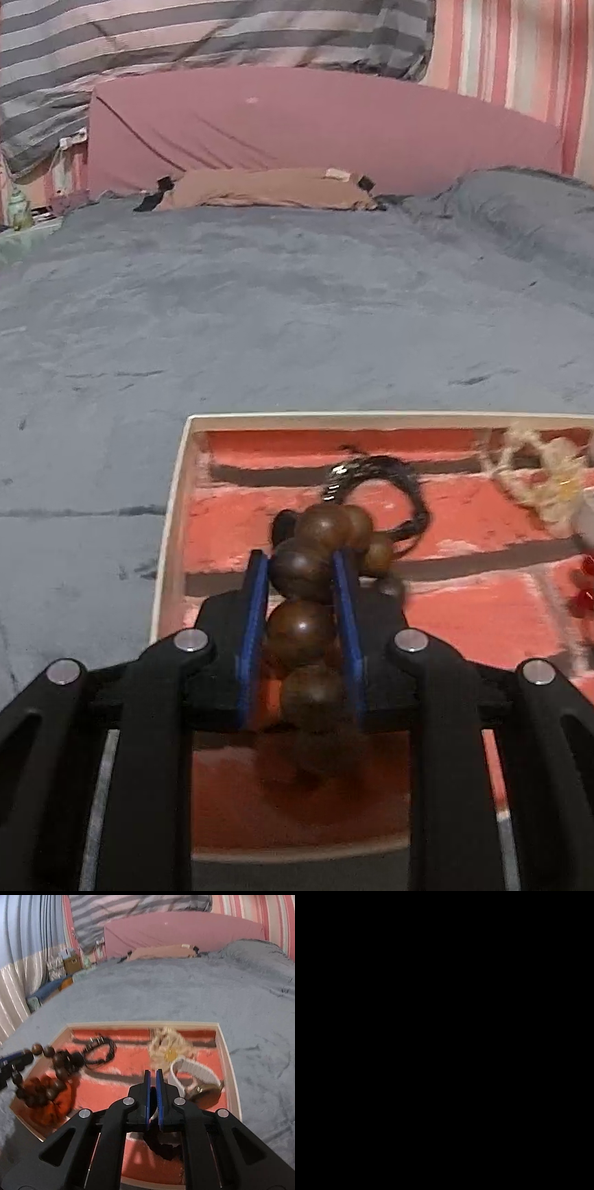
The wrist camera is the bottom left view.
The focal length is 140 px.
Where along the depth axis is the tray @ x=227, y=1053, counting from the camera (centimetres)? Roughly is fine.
17
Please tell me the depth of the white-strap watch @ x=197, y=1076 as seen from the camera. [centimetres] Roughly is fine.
19
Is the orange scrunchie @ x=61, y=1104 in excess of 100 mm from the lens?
yes
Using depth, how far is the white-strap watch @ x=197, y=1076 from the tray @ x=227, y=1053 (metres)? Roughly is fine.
0.05
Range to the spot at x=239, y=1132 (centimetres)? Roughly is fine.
5
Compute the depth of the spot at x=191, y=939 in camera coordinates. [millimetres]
1168
